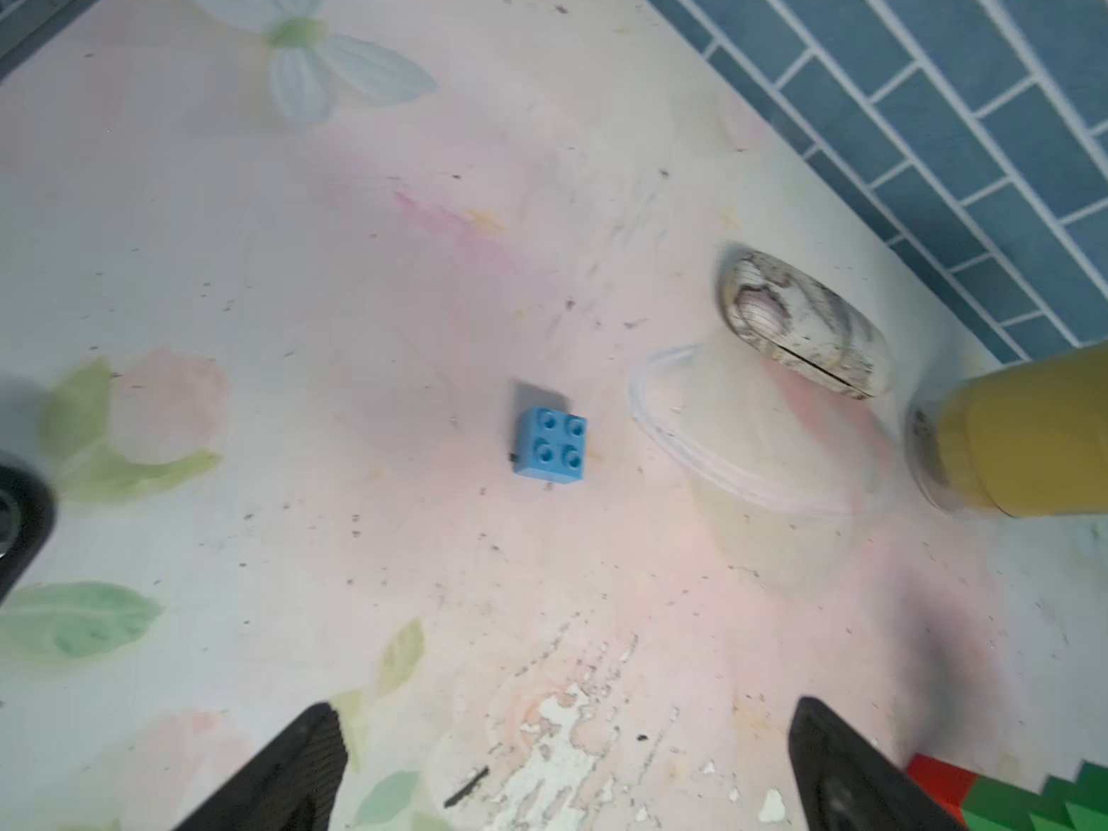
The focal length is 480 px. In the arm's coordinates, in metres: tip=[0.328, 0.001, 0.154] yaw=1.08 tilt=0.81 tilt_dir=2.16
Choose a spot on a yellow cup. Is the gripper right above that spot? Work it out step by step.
Yellow cup: at (1077, 433)
Spot straight below the gripper: (423, 618)
Error right in the image ~ 0.390 m
Error up in the image ~ 0.100 m
Image right, in the arm's axes = (cos(yaw), sin(yaw)) = (cos(1.08), sin(1.08)) = (0.471, 0.882)
Image up, in the arm's axes = (-sin(yaw), cos(yaw)) = (-0.882, 0.471)
Move = error right * image right + error up * image up = 0.390 * (0.471, 0.882) + 0.100 * (-0.882, 0.471) = (0.095, 0.391) m
Goal = tip + move = (0.328, 0.001) + (0.095, 0.391) = (0.423, 0.392) m
Distance to move = sqrt(0.095**2 + 0.391**2) = 0.402 m
Lined up (within 0.02 m)? 0.402 >= 0.02, so no
